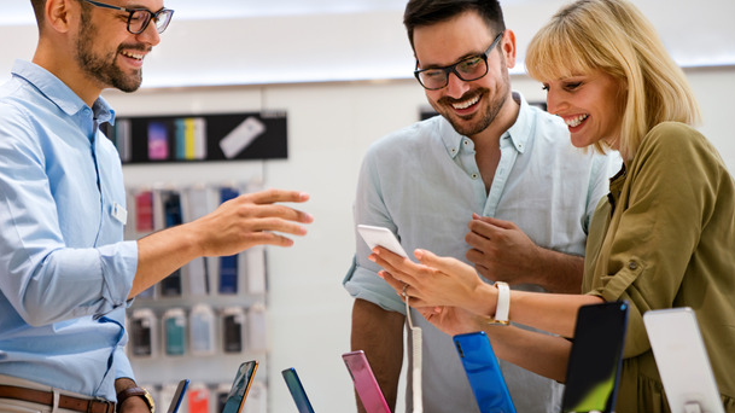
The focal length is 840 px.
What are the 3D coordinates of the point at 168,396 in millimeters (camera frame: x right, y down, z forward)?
(-1183, 1129, 4989)

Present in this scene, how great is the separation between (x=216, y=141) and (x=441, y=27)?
2956mm

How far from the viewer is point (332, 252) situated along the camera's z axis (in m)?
5.25

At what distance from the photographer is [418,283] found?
186 centimetres

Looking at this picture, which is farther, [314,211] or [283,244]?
[314,211]

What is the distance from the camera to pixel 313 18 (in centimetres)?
533

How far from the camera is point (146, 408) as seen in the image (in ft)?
6.79

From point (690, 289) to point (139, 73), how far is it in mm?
1416

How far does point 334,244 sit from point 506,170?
2763 mm

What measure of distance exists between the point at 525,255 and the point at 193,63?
3487mm

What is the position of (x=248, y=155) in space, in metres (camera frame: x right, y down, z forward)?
(-0.75, -0.32, 5.26)

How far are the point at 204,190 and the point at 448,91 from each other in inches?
114

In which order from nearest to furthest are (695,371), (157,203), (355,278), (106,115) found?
(695,371) → (106,115) → (355,278) → (157,203)

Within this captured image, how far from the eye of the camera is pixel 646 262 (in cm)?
171

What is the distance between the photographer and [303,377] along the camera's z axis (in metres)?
5.14

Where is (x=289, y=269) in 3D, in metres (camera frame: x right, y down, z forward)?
(-0.49, 0.39, 5.24)

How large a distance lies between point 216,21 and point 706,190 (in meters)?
4.10

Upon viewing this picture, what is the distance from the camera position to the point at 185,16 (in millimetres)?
5404

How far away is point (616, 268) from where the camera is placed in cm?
177

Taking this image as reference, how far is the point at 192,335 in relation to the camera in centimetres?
504

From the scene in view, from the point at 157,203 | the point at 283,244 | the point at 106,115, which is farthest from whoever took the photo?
the point at 157,203

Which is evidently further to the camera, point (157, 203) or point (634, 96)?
point (157, 203)

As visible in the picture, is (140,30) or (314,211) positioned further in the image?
(314,211)
